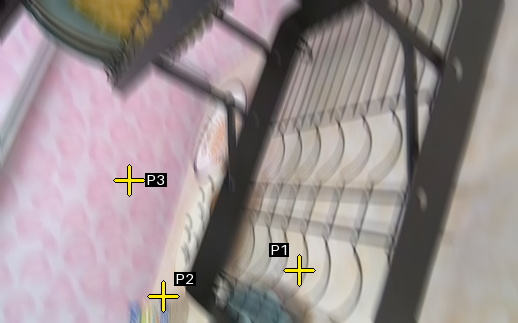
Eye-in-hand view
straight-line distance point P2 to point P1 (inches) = 15.7
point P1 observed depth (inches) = 15.0
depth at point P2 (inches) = 25.9
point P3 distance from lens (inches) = 32.8
